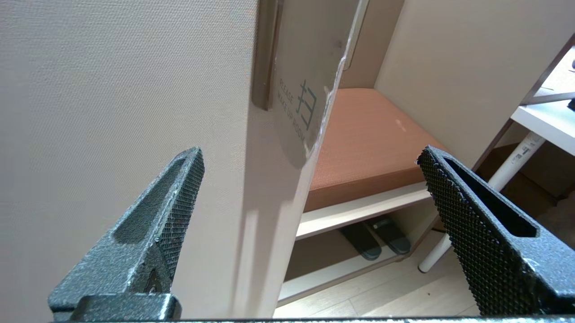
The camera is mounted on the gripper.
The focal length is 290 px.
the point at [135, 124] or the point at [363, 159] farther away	point at [363, 159]
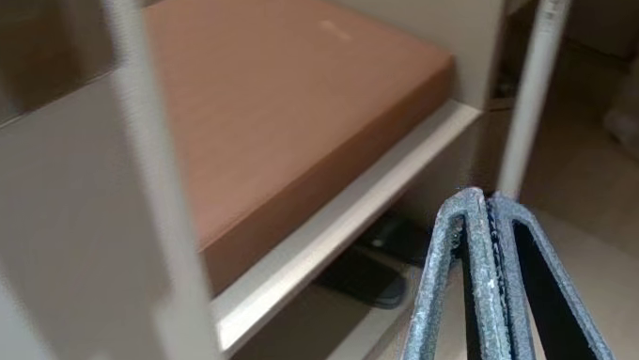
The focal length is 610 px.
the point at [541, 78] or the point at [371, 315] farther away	point at [371, 315]
